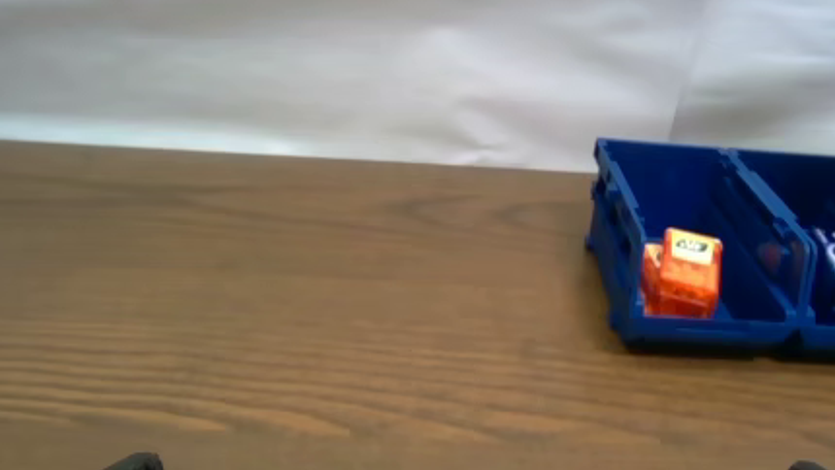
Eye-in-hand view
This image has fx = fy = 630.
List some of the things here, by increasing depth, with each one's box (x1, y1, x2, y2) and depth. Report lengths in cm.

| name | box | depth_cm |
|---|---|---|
| orange box | [656, 227, 722, 319] | 38.8 |
| orange box | [641, 243, 664, 315] | 41.5 |
| blue plastic bin | [586, 140, 812, 350] | 49.3 |

